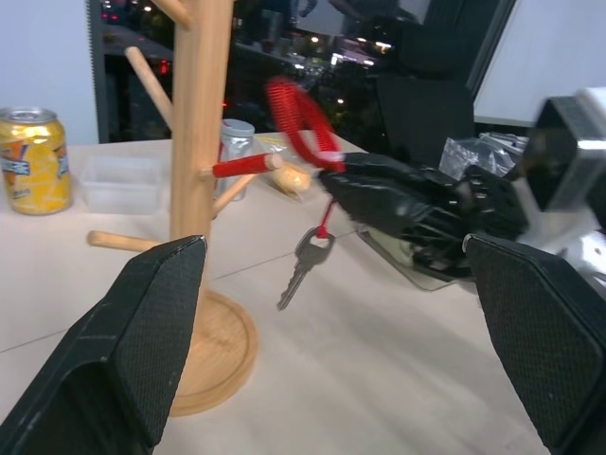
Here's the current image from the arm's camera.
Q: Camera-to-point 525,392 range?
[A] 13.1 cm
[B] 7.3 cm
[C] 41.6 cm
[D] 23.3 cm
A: [B] 7.3 cm
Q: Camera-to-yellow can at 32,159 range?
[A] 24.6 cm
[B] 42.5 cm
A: [B] 42.5 cm
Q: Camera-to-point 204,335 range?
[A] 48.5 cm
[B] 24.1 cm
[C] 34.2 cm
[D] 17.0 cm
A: [C] 34.2 cm
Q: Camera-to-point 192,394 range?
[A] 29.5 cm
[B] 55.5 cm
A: [A] 29.5 cm
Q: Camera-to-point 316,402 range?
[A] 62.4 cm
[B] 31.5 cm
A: [B] 31.5 cm
